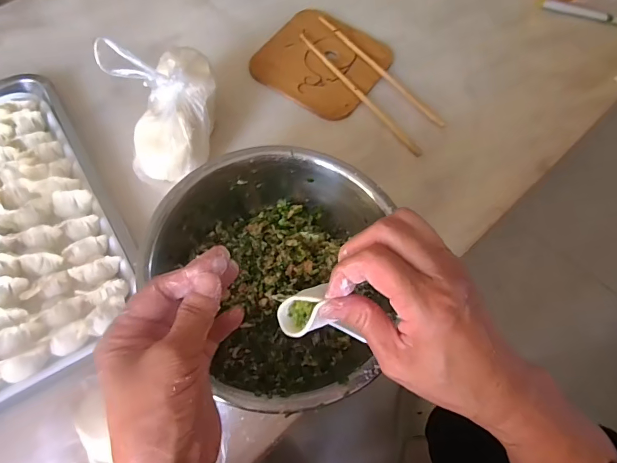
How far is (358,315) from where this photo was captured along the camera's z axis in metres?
0.234

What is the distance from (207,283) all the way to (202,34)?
0.473 m

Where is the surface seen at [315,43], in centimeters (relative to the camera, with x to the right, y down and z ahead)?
(0.7, -26.3, 58.8)

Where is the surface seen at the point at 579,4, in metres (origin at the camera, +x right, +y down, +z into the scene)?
(0.415, -0.348, 0.681)

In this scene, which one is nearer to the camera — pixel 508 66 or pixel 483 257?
pixel 508 66

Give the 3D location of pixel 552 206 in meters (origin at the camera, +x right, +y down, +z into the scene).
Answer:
(0.561, -0.054, 0.986)

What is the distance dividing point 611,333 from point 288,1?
0.902 m

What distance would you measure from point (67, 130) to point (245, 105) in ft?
0.721

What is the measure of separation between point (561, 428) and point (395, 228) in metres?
0.140

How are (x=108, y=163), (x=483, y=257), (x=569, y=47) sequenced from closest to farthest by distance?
(x=108, y=163) < (x=569, y=47) < (x=483, y=257)

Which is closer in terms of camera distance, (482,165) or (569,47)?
(482,165)

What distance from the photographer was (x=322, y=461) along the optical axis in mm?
708

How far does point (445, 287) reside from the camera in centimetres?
20.9

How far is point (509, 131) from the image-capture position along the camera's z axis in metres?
0.561

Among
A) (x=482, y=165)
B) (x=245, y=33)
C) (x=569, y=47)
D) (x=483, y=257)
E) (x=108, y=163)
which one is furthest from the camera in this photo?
(x=483, y=257)

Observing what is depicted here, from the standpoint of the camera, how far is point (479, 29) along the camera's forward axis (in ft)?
2.115

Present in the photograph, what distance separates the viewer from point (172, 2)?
0.599m

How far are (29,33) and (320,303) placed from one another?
0.604 metres

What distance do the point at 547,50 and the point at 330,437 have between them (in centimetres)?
72.0

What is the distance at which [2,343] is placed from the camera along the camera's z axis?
0.355 meters

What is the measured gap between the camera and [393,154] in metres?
0.530

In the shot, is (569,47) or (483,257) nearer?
(569,47)

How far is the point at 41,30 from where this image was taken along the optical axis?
559 millimetres
